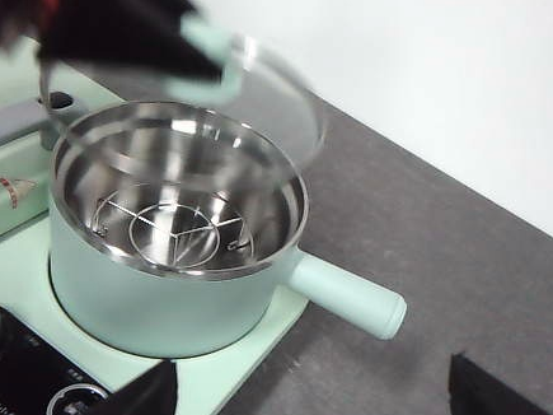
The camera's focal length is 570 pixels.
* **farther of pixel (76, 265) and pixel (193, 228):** pixel (193, 228)
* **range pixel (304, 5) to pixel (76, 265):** 50.7 cm
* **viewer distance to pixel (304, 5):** 72.6 cm
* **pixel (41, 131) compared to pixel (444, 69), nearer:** pixel (41, 131)
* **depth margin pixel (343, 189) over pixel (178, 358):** 27.1 cm
